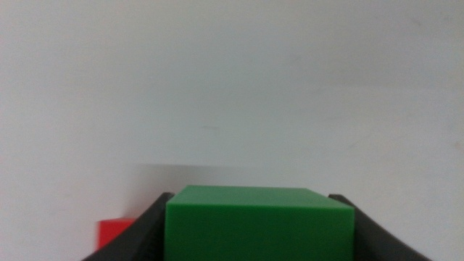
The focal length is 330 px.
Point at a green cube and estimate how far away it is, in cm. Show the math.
Pixel: (233, 223)
Edge pixels: (165, 223), (353, 223)
Apparent size = 353 - 165 = 188 px
Real size ~ 5.4 cm
Depth = focal length * real size / apparent size = 330 * 5.4 / 188 = 9.5 cm
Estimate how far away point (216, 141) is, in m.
0.305
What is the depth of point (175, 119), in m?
0.302
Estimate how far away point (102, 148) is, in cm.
29.4
